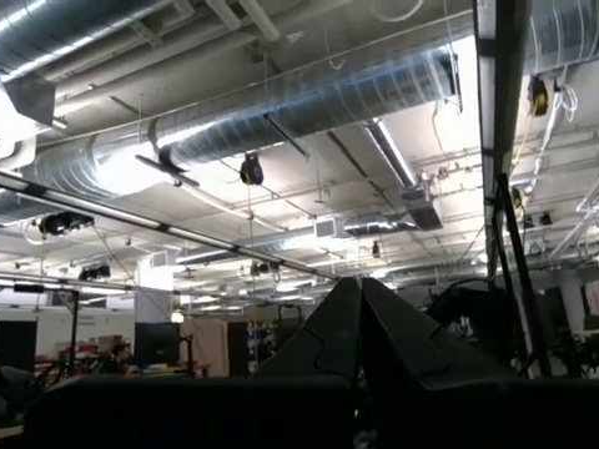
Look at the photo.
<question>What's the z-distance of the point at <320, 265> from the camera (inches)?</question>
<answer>approx. 213.6 inches</answer>
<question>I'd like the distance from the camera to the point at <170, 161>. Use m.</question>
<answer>approx. 3.192 meters</answer>
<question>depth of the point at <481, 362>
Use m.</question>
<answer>approx. 0.061 meters</answer>
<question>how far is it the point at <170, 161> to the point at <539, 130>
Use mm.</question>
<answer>approx. 3185 millimeters</answer>
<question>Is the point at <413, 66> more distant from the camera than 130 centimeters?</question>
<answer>yes</answer>
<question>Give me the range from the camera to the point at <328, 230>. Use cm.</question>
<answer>approx. 512.1 centimeters</answer>
